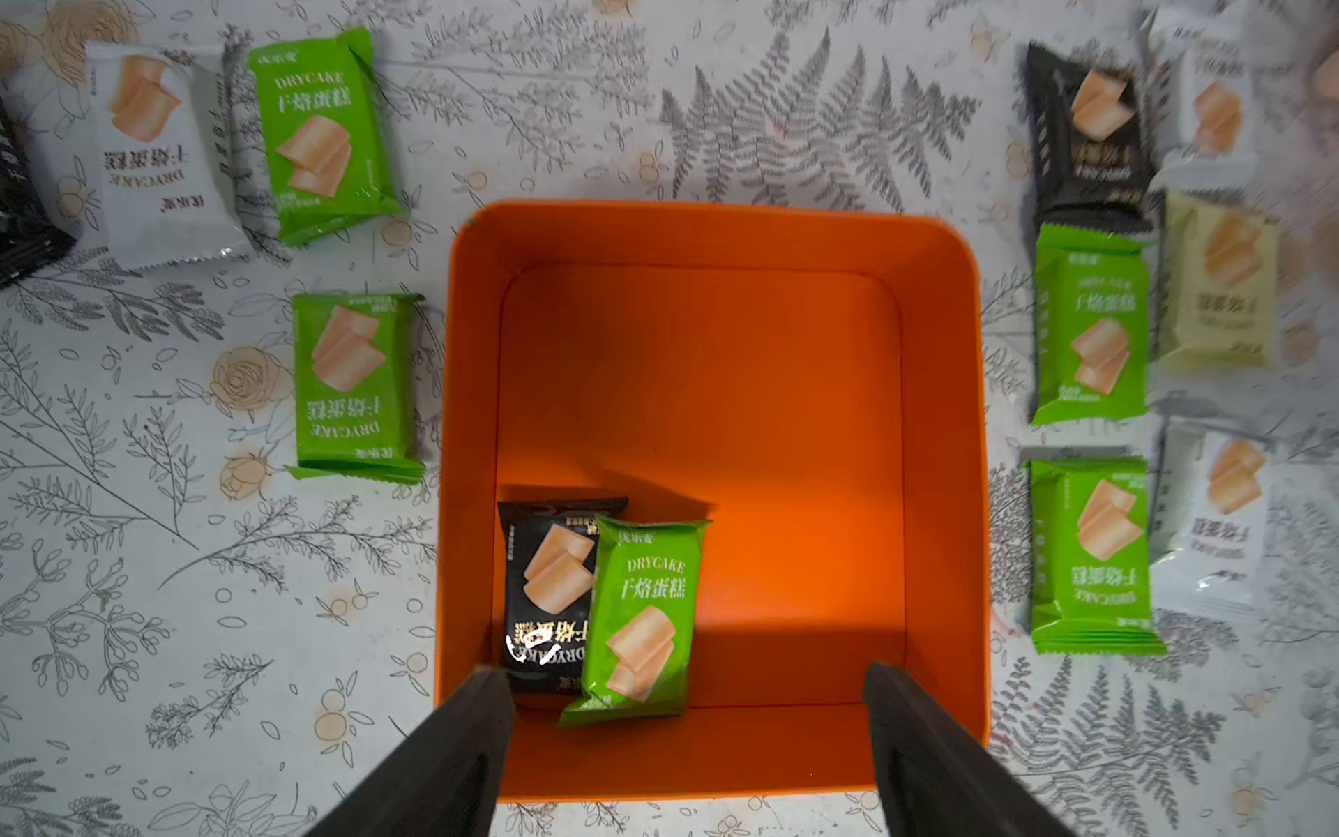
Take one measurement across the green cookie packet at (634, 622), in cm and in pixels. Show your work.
Physical size ≈ 4.1 cm
Opposite edges: (590, 617), (693, 630)
Apparent size = √((693 − 590)² + (630 − 617)²) = 104 px
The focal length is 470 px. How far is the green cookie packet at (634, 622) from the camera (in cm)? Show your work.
Distance from the camera = focal length × physical size ÷ apparent size = 470 × 4.1 ÷ 104 = 18.5 cm
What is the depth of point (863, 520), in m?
0.220
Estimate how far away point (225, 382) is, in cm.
20.8
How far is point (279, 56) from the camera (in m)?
0.202
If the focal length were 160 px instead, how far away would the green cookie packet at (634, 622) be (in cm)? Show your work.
Distance from the camera = focal length × physical size ÷ apparent size = 160 × 4.1 ÷ 104 = 6.3 cm
